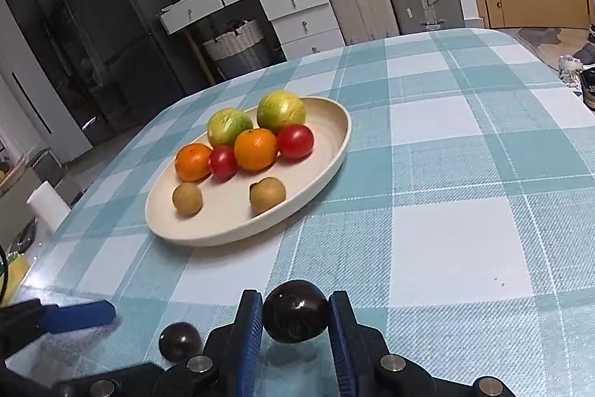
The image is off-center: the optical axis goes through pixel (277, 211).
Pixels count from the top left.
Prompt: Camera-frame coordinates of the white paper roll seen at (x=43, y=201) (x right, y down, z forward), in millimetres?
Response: (-522, -44, 535)

